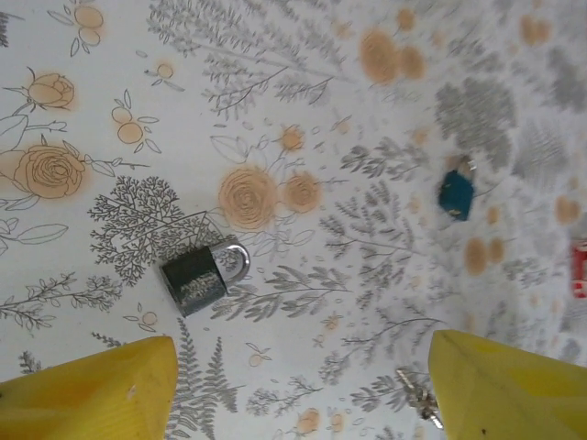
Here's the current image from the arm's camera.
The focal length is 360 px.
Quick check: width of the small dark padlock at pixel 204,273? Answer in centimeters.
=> 3.1 cm, roughly.
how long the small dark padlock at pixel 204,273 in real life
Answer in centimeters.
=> About 5.4 cm.
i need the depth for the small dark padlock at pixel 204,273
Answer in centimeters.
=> I'd estimate 20.0 cm.
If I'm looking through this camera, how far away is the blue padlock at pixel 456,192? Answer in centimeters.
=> The camera is 33.3 cm from the blue padlock at pixel 456,192.
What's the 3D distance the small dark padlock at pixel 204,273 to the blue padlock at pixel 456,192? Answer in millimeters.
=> Roughly 248 mm.
